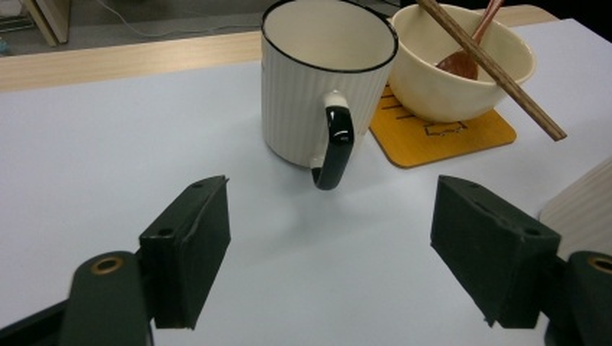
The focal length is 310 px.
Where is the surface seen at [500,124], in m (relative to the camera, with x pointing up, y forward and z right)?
(0.047, 0.303, 0.190)

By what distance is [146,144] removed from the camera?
0.806 ft

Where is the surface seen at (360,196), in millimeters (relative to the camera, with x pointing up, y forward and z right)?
(-18, 239, 42)

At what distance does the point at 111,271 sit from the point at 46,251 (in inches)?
6.96

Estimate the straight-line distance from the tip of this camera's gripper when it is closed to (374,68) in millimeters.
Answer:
95

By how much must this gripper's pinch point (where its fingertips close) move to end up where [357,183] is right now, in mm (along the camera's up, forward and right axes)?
(-1, 132, 31)

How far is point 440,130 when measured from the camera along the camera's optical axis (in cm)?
28.8

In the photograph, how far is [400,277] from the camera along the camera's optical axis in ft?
0.671

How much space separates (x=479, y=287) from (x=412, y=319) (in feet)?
0.421

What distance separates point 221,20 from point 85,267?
1.775 metres

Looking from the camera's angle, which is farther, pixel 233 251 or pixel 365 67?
pixel 365 67

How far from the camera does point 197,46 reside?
365mm

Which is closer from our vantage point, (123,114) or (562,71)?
(123,114)

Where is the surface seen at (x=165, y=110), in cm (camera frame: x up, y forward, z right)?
(5.4, 26.9, -12.1)

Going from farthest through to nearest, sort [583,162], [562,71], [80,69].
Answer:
[562,71] → [80,69] → [583,162]

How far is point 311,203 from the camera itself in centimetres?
23.1

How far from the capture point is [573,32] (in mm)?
450

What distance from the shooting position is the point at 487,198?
0.084m

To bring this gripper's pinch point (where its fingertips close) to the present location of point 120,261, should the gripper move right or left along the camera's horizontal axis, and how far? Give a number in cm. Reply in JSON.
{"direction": "left", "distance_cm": 4.8}

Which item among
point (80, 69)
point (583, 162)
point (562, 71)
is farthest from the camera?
point (562, 71)

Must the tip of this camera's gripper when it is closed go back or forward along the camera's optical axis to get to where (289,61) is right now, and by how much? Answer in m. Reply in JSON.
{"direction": "forward", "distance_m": 0.059}

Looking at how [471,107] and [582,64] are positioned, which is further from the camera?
[582,64]

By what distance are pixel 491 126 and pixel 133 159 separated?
1.044 feet

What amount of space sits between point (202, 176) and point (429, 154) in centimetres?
18.7

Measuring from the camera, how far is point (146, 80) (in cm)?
28.9

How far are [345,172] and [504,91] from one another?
13.4 cm

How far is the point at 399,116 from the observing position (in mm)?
293
